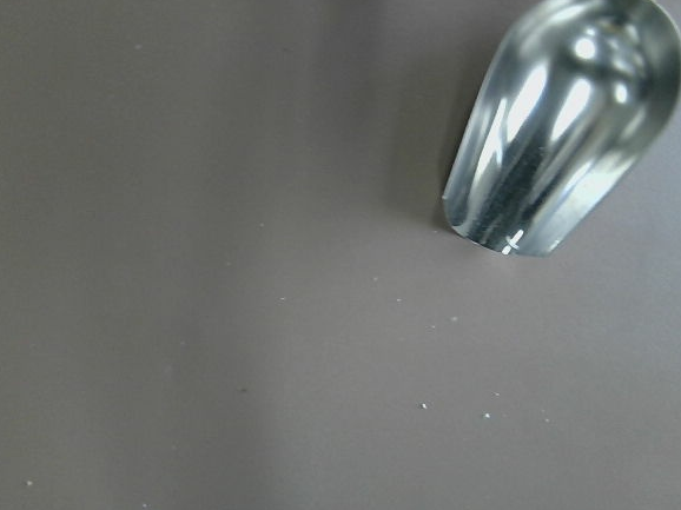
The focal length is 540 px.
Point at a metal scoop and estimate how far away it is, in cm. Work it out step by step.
Location: (579, 92)
Edges: (496, 53), (657, 133)
Apparent size = sqrt((657 - 496)^2 + (133 - 53)^2) = 180 px
Actual size: about 9.6 cm
Distance from the camera = focal length * actual size / apparent size = 540 * 9.6 / 180 = 28.8 cm
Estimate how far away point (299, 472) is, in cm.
32.3
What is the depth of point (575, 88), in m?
0.292
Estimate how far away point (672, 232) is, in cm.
33.1
